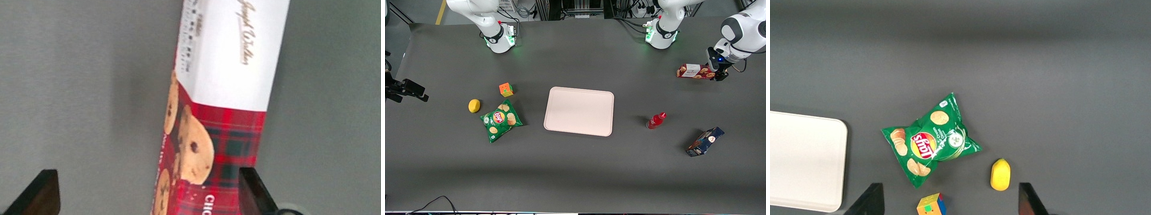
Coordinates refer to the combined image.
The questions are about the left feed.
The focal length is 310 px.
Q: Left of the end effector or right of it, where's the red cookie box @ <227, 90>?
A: right
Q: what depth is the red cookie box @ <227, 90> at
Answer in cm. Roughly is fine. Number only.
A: 15
